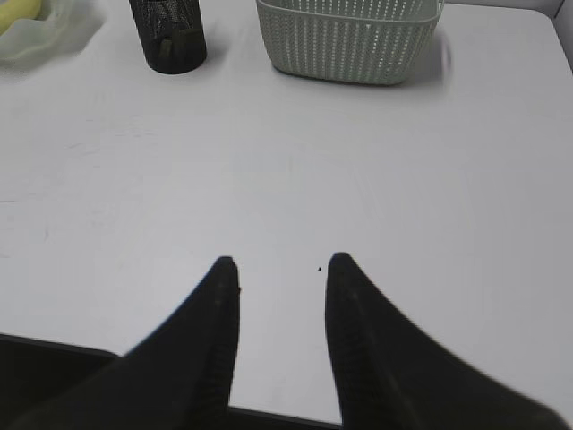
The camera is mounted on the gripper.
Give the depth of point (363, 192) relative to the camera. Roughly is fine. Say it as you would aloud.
Four hundred nineteen millimetres.

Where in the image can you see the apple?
No apple visible.

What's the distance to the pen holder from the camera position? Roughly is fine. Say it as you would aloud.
Four hundred ninety-four millimetres.

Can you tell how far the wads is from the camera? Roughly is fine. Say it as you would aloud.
Not visible.

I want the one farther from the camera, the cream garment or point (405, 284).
Not in view.

